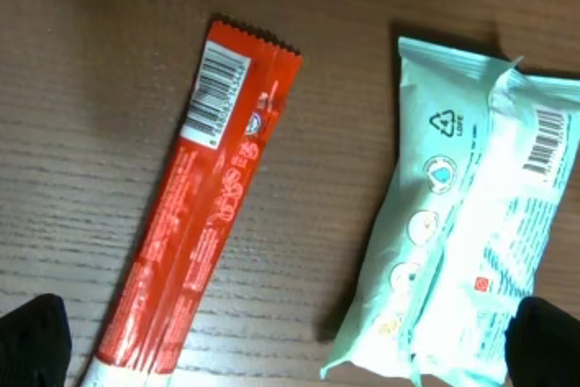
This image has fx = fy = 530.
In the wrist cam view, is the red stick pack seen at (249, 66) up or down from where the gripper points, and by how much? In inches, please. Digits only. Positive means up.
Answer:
+0.6
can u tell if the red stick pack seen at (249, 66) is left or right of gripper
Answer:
left
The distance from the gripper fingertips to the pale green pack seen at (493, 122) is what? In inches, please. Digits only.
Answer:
4.7
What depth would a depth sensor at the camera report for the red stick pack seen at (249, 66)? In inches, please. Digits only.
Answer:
7.1
